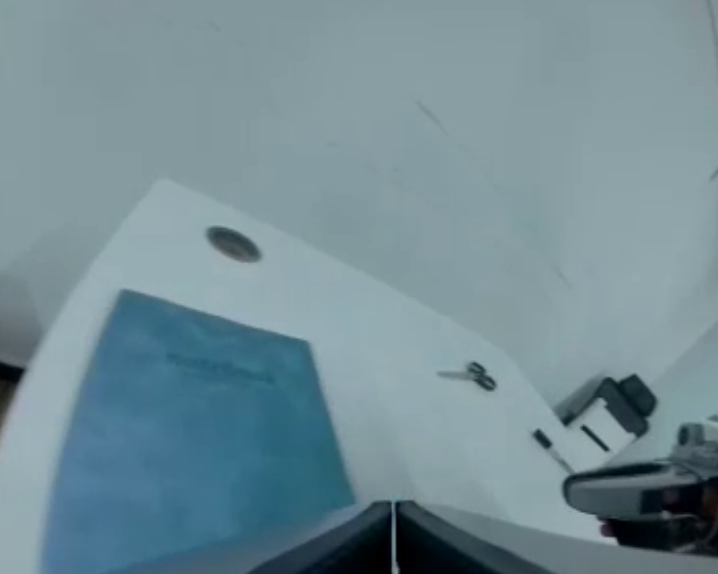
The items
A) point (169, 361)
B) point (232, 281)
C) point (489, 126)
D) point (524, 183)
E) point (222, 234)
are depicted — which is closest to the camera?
point (169, 361)

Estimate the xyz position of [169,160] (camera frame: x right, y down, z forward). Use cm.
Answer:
(-34.4, -23.9, 52.7)

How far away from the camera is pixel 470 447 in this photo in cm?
29.5

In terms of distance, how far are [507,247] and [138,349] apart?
936 millimetres

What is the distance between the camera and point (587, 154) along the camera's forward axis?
0.759 meters

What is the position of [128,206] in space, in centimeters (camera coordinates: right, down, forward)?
(-44.3, -17.1, 54.2)

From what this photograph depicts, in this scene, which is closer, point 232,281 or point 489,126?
point 232,281

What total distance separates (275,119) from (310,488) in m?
0.598

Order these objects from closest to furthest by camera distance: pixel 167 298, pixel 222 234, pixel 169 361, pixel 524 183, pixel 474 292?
pixel 169 361
pixel 167 298
pixel 222 234
pixel 524 183
pixel 474 292

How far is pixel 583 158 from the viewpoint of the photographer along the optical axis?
2.500 ft

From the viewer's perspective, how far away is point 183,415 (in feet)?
0.460

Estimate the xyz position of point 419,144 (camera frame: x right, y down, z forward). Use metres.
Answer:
(0.124, -0.311, 0.654)

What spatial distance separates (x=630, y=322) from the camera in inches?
57.46

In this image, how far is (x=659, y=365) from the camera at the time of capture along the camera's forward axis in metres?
1.675

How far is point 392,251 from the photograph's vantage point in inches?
30.77

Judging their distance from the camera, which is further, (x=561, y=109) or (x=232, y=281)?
(x=561, y=109)

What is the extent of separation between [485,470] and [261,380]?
254 millimetres

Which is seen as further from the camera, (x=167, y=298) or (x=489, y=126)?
(x=489, y=126)

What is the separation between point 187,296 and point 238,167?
1.393 feet

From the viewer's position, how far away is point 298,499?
134mm

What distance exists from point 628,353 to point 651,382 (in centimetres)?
34.5

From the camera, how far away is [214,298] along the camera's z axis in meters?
0.251

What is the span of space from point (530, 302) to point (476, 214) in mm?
498
